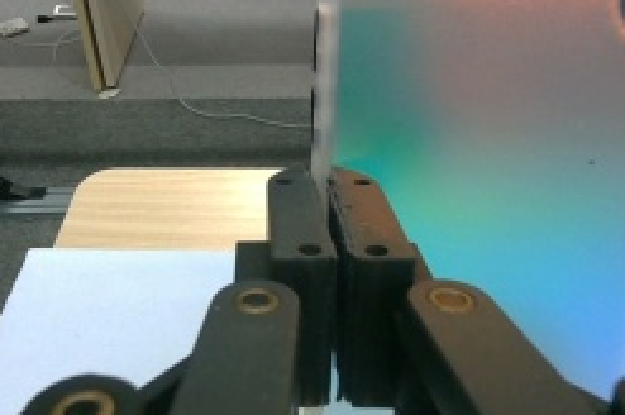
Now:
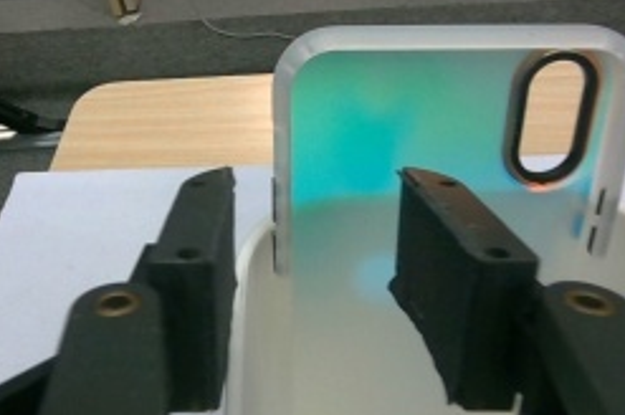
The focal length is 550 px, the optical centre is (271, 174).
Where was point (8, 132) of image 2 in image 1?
out of view
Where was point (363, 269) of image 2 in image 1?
hidden
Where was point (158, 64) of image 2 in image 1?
[133, 138]
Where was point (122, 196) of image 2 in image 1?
[124, 273]
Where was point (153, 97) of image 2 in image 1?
[149, 184]
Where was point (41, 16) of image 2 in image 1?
[22, 85]
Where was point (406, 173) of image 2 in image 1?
moved
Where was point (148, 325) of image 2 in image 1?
on the gripper
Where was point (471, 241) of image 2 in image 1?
on the gripper
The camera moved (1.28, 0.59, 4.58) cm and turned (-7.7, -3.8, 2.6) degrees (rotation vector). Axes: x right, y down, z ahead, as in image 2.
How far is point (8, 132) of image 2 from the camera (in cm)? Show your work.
Match in image 1: out of view, so can't triangulate
Depth by eye ≈ 119.1 cm
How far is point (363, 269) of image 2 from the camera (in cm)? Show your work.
Match in image 1: hidden, so can't triangulate
Depth by eye ≈ 12.3 cm
